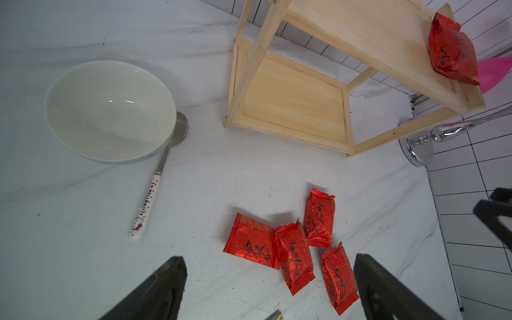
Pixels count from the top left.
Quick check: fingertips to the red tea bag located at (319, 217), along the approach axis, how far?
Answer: Roughly 184 mm ahead of the tips.
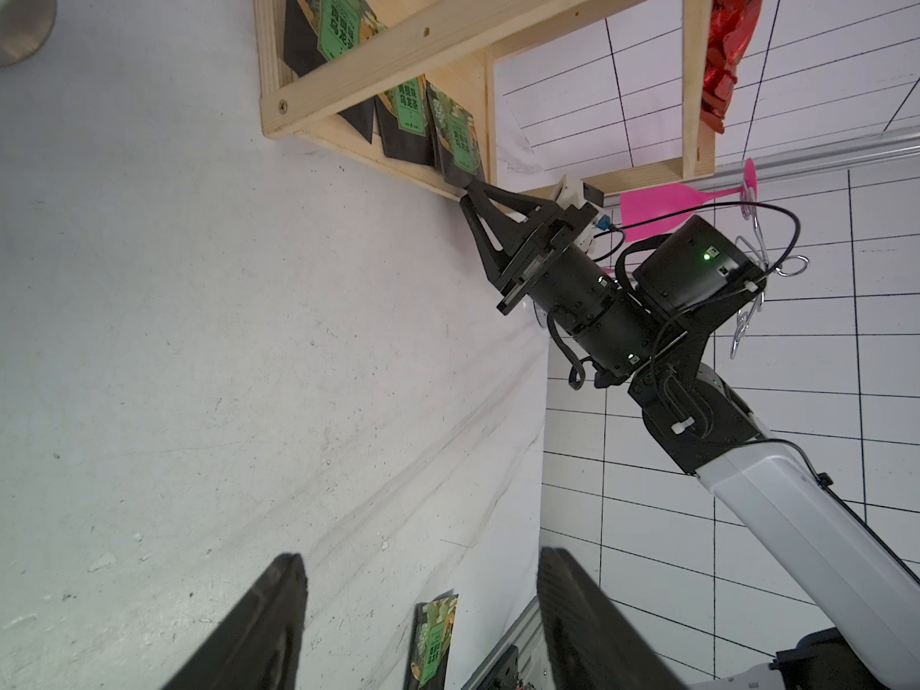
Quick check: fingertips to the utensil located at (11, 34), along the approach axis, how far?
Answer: Roughly 106 mm ahead of the tips.
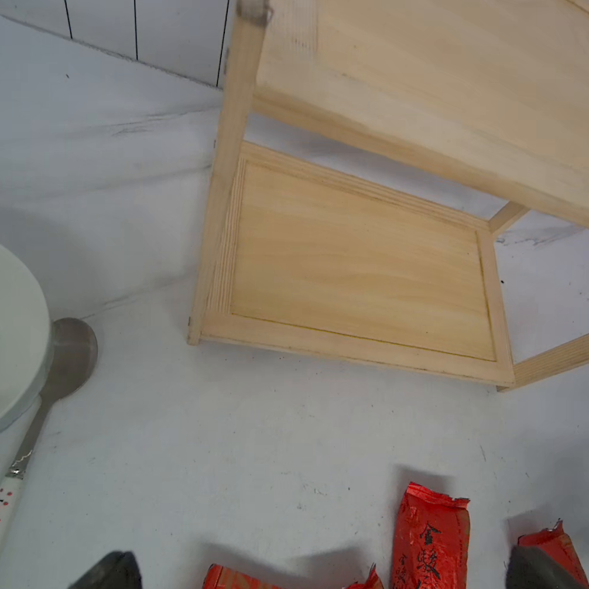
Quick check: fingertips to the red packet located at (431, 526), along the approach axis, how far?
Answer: Roughly 137 mm ahead of the tips.
